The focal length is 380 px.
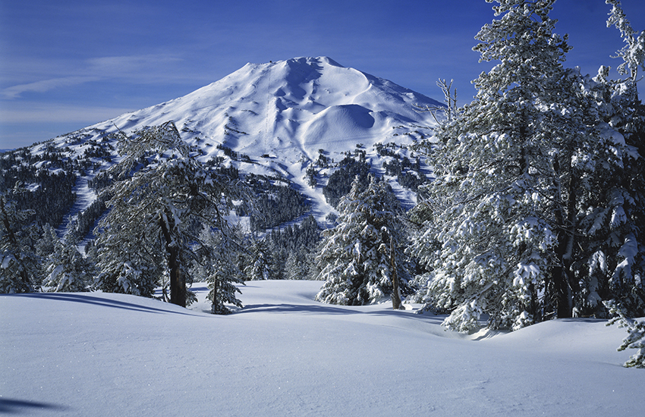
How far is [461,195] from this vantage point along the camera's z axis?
12.6m

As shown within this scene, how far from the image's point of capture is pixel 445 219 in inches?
479

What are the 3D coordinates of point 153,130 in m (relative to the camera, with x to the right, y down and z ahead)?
(-6.10, -2.84, 13.55)

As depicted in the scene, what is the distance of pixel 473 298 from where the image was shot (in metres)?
11.3

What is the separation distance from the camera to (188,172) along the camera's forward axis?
44.3 ft

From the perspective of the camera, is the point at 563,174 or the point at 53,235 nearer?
the point at 563,174

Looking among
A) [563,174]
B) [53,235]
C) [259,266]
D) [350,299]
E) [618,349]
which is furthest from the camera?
[259,266]

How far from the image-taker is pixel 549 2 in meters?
10.7

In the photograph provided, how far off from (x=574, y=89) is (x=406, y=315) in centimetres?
1003

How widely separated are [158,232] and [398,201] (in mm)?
15479

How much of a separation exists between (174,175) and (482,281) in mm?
10784

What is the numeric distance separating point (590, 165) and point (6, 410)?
12321 millimetres

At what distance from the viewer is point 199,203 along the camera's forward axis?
14.3 meters

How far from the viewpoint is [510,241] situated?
10719 millimetres

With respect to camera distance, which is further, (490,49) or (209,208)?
(209,208)

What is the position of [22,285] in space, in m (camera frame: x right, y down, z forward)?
(-16.34, 4.19, 20.42)

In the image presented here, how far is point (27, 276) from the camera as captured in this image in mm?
20594

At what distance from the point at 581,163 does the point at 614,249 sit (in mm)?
3446

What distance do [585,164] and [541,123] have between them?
5.34ft

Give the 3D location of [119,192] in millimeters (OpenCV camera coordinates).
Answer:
(-7512, -604, 13883)

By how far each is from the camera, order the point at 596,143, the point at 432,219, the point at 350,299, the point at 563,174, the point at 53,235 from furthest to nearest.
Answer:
the point at 53,235 → the point at 350,299 → the point at 432,219 → the point at 563,174 → the point at 596,143

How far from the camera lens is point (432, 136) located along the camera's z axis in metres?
12.2

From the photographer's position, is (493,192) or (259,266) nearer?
(493,192)
